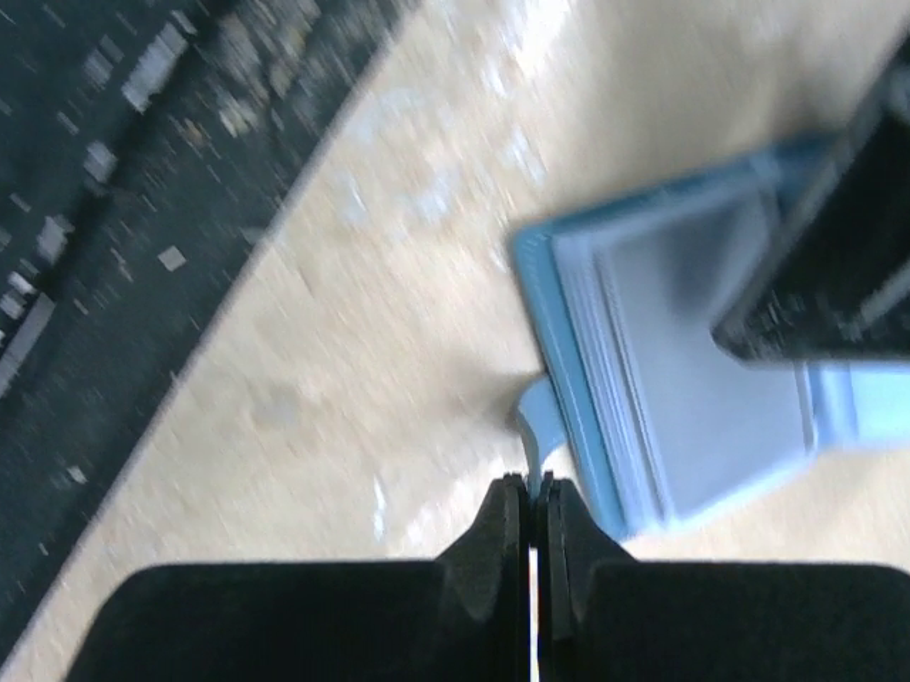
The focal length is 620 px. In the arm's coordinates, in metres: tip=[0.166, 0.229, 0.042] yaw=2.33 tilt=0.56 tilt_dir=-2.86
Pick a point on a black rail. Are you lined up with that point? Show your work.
Black rail: pixel (101, 171)
Spot straight below the gripper: (498, 439)
Gap right in the image ≈ -0.090 m
Gap up in the image ≈ 0.076 m
Image right, in the arm's axes = (cos(yaw), sin(yaw)) = (cos(2.33), sin(2.33)) = (-0.688, 0.725)
Image up, in the arm's axes = (-sin(yaw), cos(yaw)) = (-0.725, -0.688)
Move = gap right × image right + gap up × image up = -0.090 × (-0.688, 0.725) + 0.076 × (-0.725, -0.688) = (0.007, -0.118) m
Target = tip + move = (0.166, 0.229) + (0.007, -0.118) = (0.173, 0.111) m
Length of the move = √(0.007² + (-0.118)²) = 0.118 m
Lined up (within 0.02 m)? 0.118 ≥ 0.02, so no
